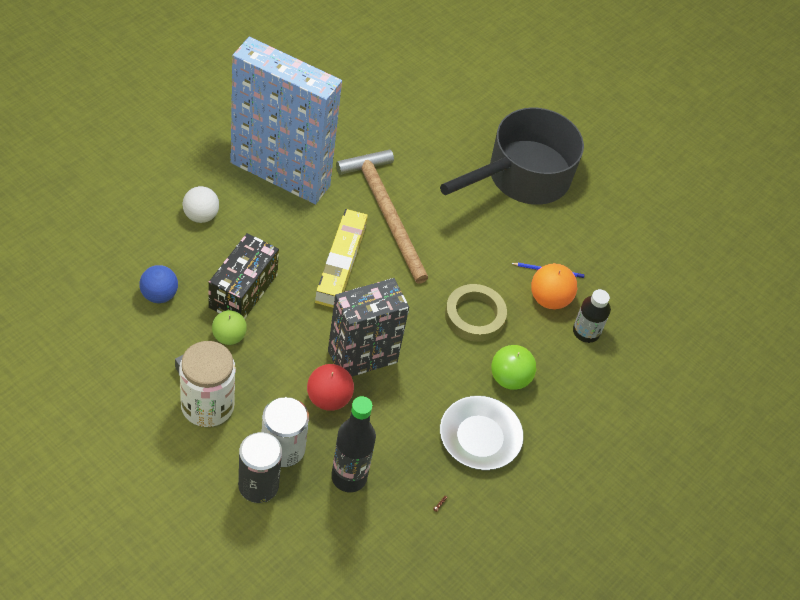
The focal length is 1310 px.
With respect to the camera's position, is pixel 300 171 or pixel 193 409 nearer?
pixel 193 409

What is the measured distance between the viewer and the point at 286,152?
7.939 ft

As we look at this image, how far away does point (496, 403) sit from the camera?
89.22 inches

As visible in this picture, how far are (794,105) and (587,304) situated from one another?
0.81m

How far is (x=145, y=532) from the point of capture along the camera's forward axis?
6.799 feet

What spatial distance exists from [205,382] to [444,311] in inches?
19.89

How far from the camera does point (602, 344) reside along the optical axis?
2384 mm

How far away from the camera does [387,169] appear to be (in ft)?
8.41

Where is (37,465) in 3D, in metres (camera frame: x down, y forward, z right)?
(0.266, 2.117, -0.584)

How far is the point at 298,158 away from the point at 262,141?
77 mm

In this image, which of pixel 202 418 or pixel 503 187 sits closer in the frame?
pixel 202 418

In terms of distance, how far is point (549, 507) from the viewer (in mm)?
2181

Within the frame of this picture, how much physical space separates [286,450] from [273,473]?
6.9 cm

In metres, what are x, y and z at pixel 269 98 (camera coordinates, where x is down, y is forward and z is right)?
(-0.357, 2.331, -0.231)

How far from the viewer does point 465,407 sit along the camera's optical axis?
2.26 m

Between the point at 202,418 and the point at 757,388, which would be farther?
the point at 757,388

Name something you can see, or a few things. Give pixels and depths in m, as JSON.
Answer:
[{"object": "can", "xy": [287, 427], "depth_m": 2.084}]

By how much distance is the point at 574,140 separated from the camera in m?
2.57
